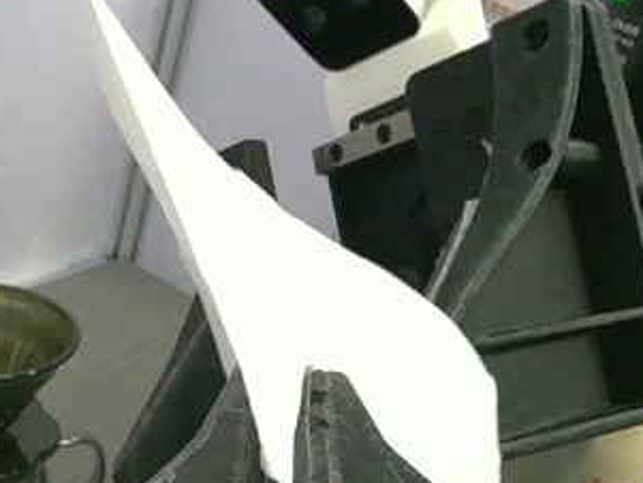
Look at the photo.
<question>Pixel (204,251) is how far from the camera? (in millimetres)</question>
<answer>140</answer>
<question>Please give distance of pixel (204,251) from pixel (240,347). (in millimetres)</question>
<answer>16</answer>
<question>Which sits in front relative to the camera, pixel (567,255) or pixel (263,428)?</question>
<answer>pixel (263,428)</answer>
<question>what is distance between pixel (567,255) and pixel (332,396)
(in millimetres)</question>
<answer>110</answer>
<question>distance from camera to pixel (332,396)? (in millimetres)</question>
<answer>124</answer>
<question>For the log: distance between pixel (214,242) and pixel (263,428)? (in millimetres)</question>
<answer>41</answer>
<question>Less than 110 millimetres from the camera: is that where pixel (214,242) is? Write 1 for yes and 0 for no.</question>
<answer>0</answer>
